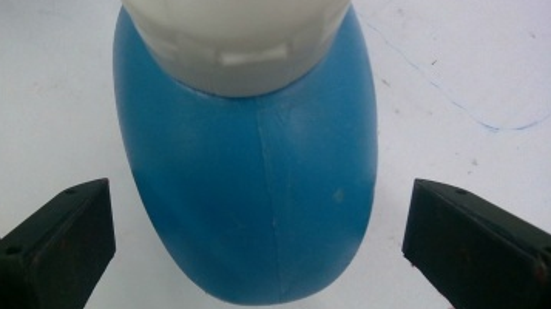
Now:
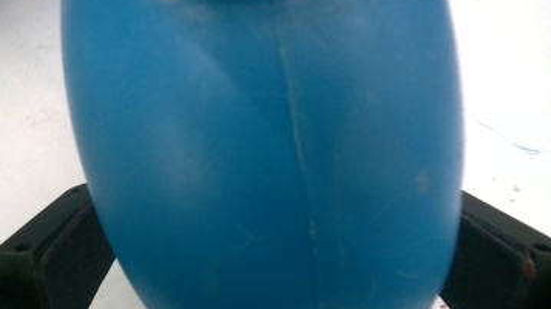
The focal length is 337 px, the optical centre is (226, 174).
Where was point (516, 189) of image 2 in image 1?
[474, 162]
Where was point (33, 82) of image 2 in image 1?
[37, 49]
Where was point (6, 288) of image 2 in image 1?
on the gripper
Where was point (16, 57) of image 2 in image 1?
[18, 22]
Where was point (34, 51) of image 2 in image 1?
[36, 17]
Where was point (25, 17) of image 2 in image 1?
out of view
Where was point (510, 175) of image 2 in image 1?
[471, 150]
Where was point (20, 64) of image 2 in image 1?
[23, 29]
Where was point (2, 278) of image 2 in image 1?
on the gripper
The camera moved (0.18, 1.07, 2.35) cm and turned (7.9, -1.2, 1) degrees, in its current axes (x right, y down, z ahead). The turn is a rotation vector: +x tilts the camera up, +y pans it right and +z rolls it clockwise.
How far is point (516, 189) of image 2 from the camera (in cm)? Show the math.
In image 1: (474, 162)
Lens distortion: small
Without the rotation = (474, 162) rotated by (-7.9, 1.2, -1) degrees = (486, 204)
Parallax in x = 486 − 516 = -30 px
Pixels from centre = 486 − 226 = 260 px
Depth = (focal length × move right − pixels from centre × move ahead) ÷ parallax = (337 × 0.18 − 260 × 2.35) ÷ (-30) = (60.66 − 611) ÷ (-30) = -550.34 ÷ (-30) = 18.3 cm
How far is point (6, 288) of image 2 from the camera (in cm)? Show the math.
In image 1: it moves with the camera, so can't triangulate
Depth ≈ 6.1 cm
